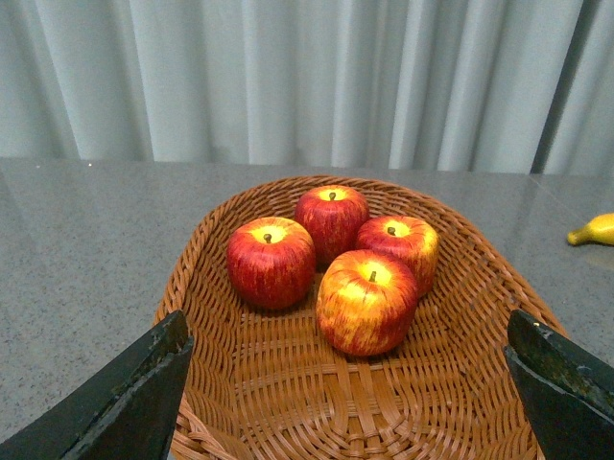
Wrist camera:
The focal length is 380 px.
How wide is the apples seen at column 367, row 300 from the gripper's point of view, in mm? Around 65 mm across.
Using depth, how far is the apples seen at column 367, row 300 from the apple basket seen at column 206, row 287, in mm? It comes to 119 mm.
